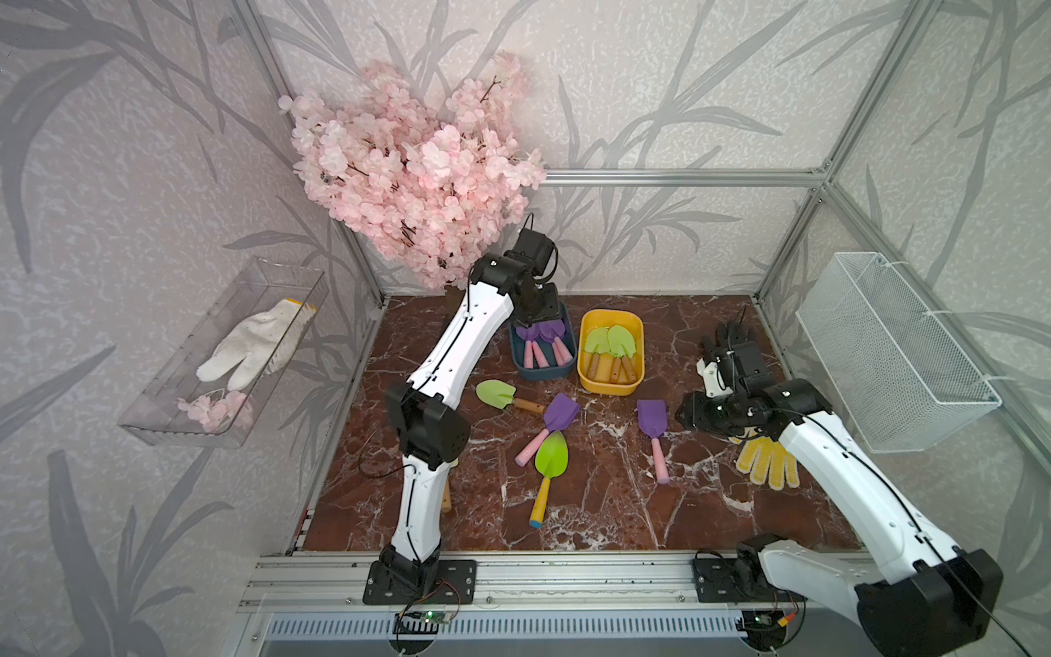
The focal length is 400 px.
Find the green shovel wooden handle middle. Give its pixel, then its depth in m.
(613, 334), 1.118 m
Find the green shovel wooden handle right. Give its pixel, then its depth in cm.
(626, 338), 111.2 cm
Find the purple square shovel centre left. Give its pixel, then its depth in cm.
(531, 335), 111.4 cm
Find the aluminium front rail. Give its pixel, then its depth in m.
(271, 583), 0.764 m
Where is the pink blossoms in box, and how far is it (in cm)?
(236, 411), 56.9 cm
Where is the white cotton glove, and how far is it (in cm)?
(264, 339), 71.1 cm
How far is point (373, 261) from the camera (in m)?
1.175
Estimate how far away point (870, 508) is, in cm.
43.1
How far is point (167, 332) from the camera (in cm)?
60.0
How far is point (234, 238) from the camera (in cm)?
72.1
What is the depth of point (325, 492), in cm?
86.0
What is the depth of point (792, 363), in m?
1.130
